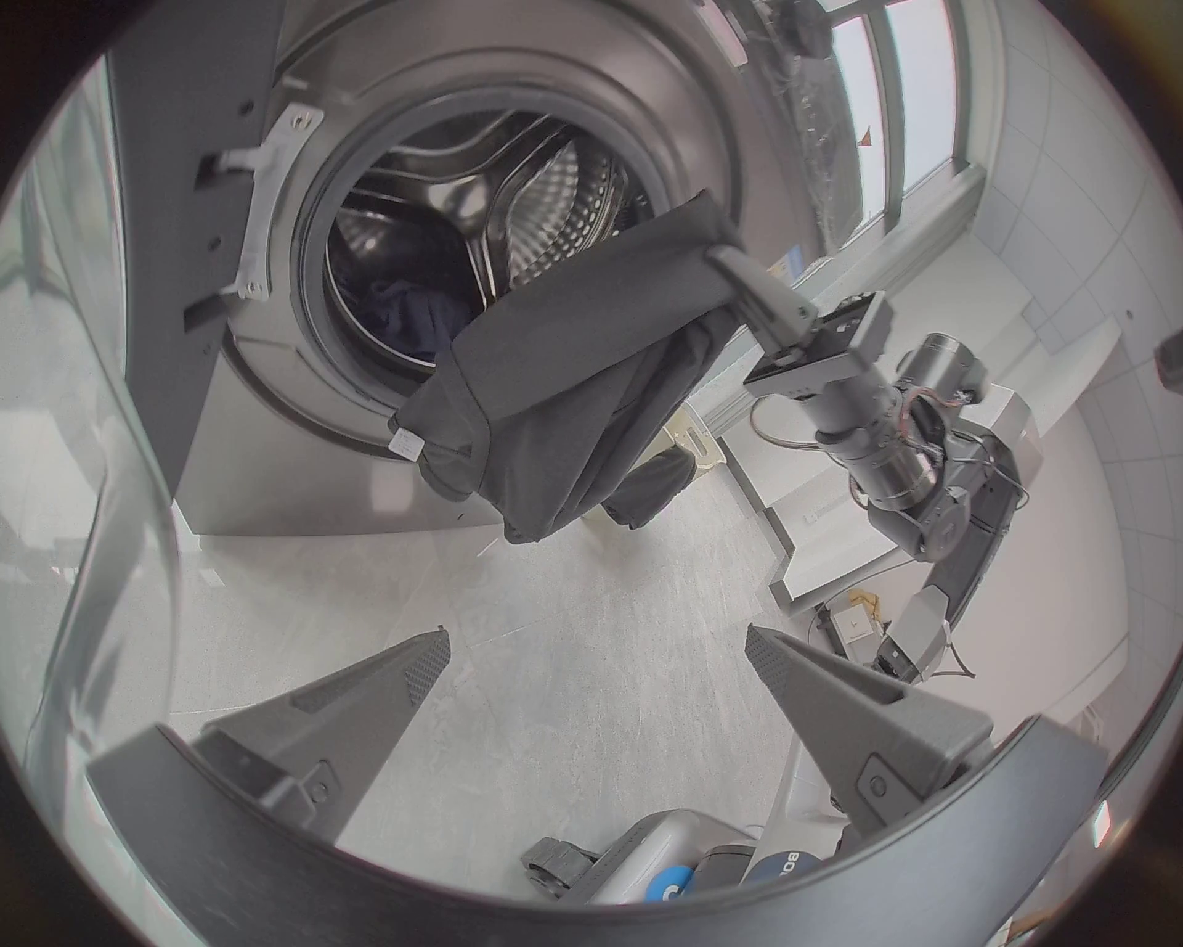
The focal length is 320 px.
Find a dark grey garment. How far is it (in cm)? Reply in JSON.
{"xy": [552, 393], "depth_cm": 19.0}
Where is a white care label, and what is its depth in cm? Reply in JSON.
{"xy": [408, 445], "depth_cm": 20.7}
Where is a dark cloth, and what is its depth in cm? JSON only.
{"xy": [416, 320], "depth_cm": 34.1}
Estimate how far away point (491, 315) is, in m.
0.167
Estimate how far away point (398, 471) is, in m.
0.359
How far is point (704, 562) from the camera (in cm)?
125.1
